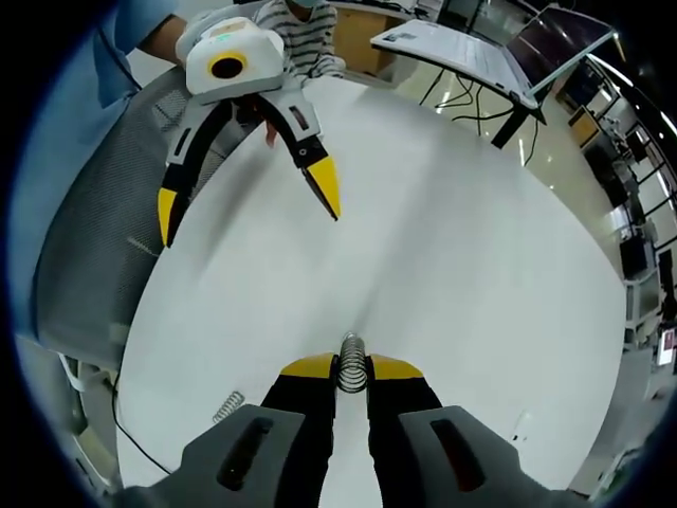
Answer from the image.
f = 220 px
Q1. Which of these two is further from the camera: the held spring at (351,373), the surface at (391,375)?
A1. The farther one is the held spring at (351,373).

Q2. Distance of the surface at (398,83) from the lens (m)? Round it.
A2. Roughly 1.44 metres.

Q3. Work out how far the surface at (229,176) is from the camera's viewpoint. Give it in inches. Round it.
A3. Around 11 inches.

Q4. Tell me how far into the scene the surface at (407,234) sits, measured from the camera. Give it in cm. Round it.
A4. Estimated at 26 centimetres.

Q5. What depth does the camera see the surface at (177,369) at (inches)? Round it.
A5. Close to 7 inches.

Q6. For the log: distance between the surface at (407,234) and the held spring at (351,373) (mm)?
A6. They're about 191 millimetres apart.

